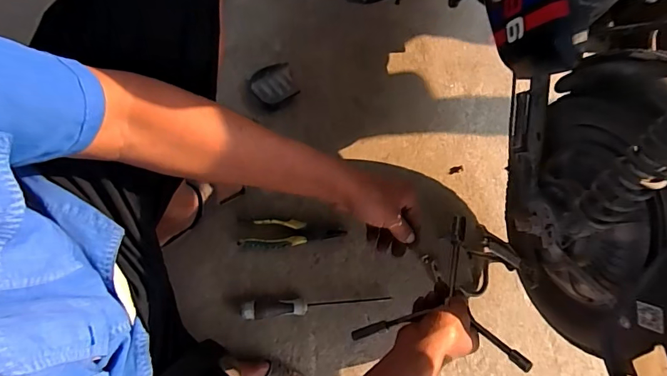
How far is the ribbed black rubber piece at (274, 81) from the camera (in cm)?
82.3
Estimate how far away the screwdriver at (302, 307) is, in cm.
73.2
